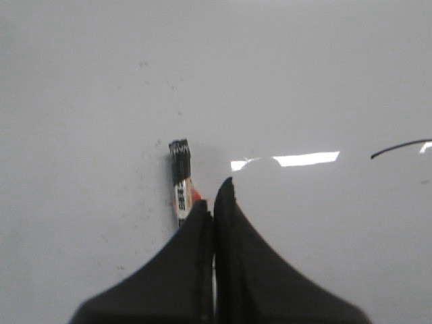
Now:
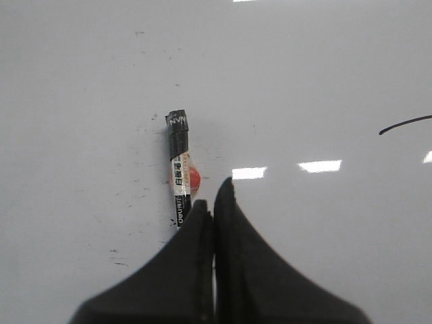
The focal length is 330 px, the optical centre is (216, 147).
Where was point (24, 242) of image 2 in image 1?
[38, 261]
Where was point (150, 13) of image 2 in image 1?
[153, 42]
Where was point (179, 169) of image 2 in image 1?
[182, 195]
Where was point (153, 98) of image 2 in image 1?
[157, 124]
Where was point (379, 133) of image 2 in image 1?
[371, 158]
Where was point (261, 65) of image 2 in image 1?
[259, 91]
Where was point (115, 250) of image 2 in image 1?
[122, 268]
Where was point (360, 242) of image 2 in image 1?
[351, 261]
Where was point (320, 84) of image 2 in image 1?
[315, 110]
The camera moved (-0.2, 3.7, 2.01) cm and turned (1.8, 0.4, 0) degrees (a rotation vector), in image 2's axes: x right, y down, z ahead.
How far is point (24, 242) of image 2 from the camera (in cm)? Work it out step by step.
Match in image 1: (38, 261)
Lens distortion: small
Without the rotation = (38, 261) rotated by (-1.8, -0.4, 0) degrees = (33, 273)
Disparity in y = 273 − 242 = 31 px
Pixels from centre = 273 − 147 = 126 px
Depth = (focal length × move down − pixels from centre × move ahead) ÷ disparity = (330 × 3.7 − 126 × 2.01) ÷ 31 = (1221 − 253.26) ÷ 31 = 967.74 ÷ 31 = 31.2 cm
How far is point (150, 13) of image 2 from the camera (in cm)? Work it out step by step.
Match in image 1: (153, 42)
Lens distortion: small
Without the rotation = (153, 42) rotated by (-1.8, -0.4, 0) degrees = (151, 53)
Disparity in y = 53 − 13 = 40 px
Pixels from centre = 53 − 147 = -94 px
Depth = (focal length × move down − pixels from centre × move ahead) ÷ disparity = (330 × 3.7 − (-94) × 2.01) ÷ 40 = (1221 − (-188.94)) ÷ 40 = 1409.94 ÷ 40 = 35.2 cm
